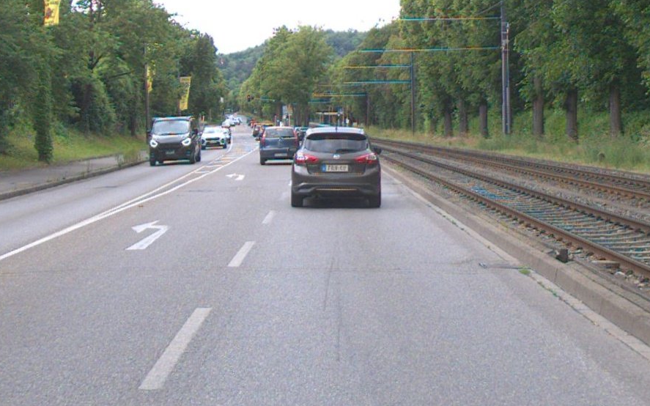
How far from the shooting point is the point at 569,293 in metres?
11.1

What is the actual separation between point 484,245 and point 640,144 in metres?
27.1

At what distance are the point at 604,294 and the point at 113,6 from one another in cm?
6445

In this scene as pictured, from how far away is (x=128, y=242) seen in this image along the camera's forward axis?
15.9m

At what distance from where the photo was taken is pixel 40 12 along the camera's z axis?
46.0 meters

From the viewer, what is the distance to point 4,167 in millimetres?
40110

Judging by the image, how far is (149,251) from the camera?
14591 millimetres

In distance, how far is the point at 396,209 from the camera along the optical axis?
884 inches

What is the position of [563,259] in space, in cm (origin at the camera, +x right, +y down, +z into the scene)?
(269, 60, 1333)

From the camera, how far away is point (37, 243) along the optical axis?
648 inches

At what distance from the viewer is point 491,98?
242 feet

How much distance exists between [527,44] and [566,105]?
828cm

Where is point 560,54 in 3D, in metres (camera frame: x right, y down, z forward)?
(11.15, -6.71, 55.50)

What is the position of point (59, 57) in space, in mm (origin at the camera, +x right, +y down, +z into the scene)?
(-9467, -4970, 42277)

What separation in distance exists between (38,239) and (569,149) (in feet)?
124

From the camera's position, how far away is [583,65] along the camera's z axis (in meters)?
50.0
